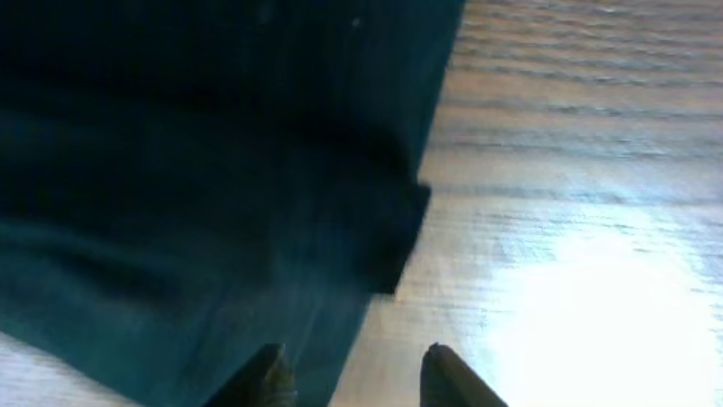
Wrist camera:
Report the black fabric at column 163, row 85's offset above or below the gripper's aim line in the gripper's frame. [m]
In the eye-in-hand camera, the up/down gap between the gripper's aim and the black fabric at column 163, row 85 is 0.048 m up.
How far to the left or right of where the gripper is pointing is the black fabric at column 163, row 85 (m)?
Centering the tool tip on the black fabric at column 163, row 85 calls for a sideways translation of 0.044 m left.
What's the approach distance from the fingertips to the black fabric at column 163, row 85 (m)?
Looking down the gripper's axis, the fingertips are behind the black fabric at column 163, row 85 by 0.039 m.
